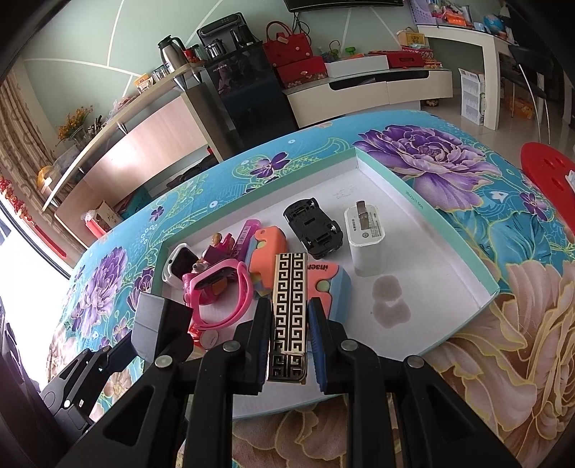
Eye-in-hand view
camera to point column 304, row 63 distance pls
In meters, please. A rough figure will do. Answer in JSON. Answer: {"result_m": 1.01}
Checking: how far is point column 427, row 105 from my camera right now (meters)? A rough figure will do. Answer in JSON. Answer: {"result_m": 1.18}
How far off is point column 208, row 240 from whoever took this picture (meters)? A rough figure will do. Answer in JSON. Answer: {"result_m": 0.28}
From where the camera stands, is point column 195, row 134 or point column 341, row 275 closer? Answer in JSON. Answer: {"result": "point column 341, row 275"}
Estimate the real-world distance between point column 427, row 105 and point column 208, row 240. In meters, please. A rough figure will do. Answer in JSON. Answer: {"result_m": 1.85}
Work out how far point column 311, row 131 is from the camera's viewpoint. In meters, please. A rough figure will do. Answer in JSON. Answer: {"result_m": 0.36}
